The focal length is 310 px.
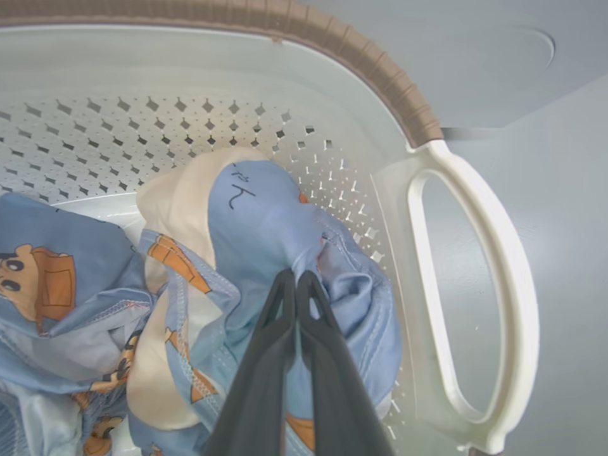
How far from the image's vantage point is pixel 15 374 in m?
0.12

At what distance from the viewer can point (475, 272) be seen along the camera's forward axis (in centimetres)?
31.8

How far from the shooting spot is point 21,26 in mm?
83

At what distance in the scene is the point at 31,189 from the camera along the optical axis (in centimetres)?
16.3

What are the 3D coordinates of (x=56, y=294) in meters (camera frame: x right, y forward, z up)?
(-0.131, 0.156, -0.035)

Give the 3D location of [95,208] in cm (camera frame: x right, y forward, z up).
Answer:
(-12.7, 18.2, 1.2)

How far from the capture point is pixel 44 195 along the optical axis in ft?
0.55

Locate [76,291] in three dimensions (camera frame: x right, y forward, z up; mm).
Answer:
(-124, 163, -35)

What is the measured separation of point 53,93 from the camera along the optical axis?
0.11 meters

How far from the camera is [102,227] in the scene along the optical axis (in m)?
0.18

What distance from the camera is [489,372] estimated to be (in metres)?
0.31

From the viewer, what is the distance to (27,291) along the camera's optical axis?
5.64 inches
